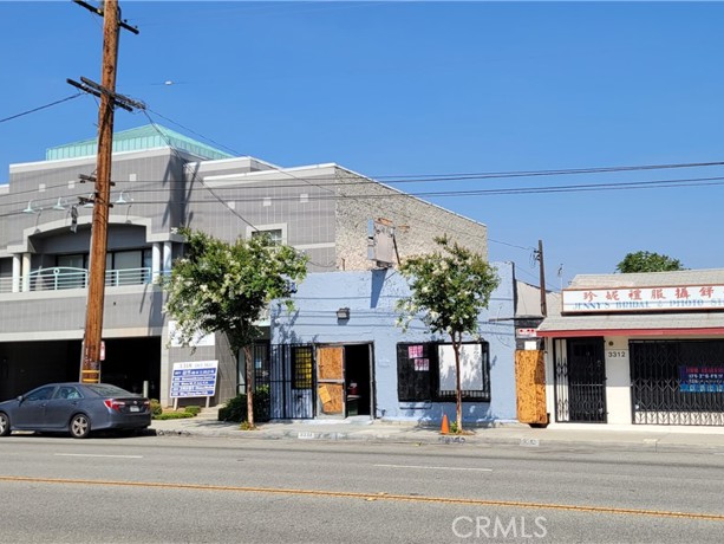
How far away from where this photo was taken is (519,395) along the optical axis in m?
21.3

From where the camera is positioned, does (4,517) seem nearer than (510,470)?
Yes

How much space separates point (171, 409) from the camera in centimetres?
2933

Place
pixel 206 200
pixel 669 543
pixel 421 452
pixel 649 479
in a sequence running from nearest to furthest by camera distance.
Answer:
pixel 669 543 → pixel 649 479 → pixel 421 452 → pixel 206 200

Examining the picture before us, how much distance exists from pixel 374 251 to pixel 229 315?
470cm

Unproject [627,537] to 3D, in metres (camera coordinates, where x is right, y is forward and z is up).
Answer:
(2.61, 7.79, -2.61)

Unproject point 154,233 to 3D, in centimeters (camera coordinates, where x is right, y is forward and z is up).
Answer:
(-780, 3183, 145)

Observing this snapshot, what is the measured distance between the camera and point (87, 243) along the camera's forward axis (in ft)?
115

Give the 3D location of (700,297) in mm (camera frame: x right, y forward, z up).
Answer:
(8560, 19894, -645)

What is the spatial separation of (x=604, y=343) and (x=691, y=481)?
31.2ft

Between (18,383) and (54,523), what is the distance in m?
30.7

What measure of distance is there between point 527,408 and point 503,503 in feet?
38.0

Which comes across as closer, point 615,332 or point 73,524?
point 73,524

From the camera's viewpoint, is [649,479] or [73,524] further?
[649,479]

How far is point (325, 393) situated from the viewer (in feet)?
78.9

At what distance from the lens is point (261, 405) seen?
24.8m

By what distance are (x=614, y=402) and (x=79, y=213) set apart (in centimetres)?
2281

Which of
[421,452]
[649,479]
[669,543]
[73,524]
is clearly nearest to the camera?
[669,543]

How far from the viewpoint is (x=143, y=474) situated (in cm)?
1309

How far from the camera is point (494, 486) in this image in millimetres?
11130

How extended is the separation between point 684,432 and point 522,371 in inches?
173

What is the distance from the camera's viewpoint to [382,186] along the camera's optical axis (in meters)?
32.9

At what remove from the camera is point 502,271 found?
2198 cm
